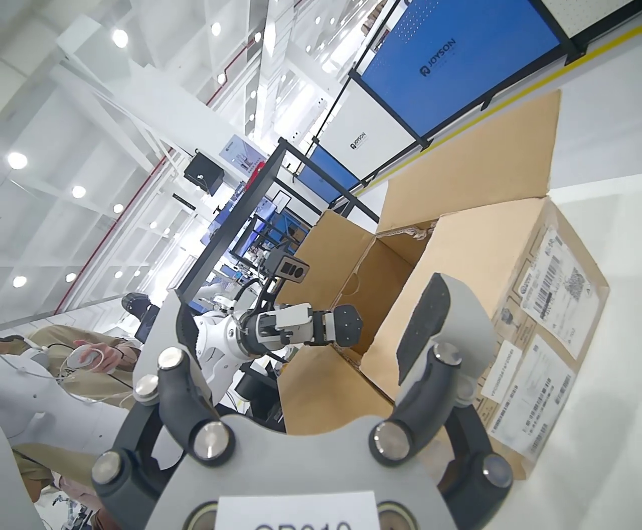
Quick one: depth of the surface at [499, 375]?
(A) 335 millimeters (B) 197 millimeters (C) 115 millimeters
Answer: B
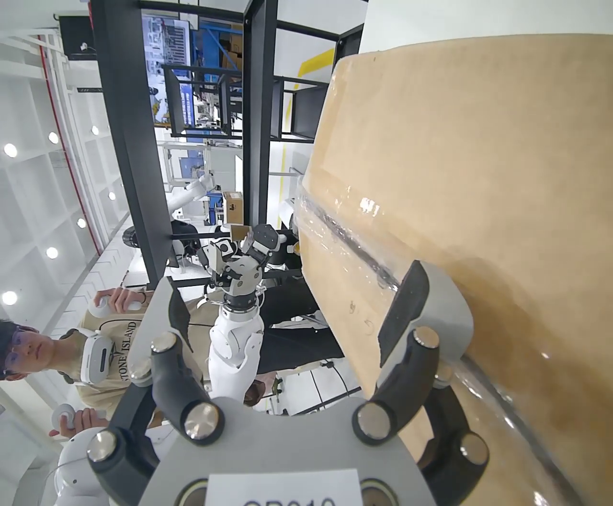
Quick one: depth of the surface at [352, 310]?
(A) 203 millimeters (B) 115 millimeters
Answer: A
